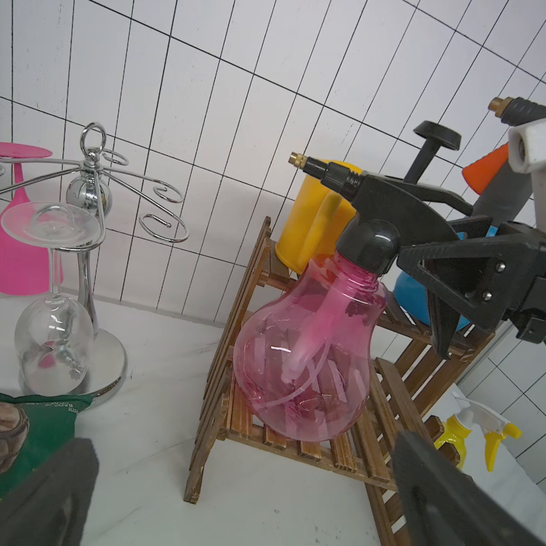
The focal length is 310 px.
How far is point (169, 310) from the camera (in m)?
0.68
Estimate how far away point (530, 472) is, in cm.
65.1
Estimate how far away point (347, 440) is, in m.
0.34
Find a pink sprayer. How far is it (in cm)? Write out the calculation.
Location: (303, 357)
Edges: (255, 313), (371, 336)
Size in pixels = sqrt((371 - 255)**2 + (336 - 313)**2) = 118 px
Actual size ~ 10.8 cm
Distance = focal length * actual size / size in pixels = 310 * 10.8 / 118 = 28.4 cm
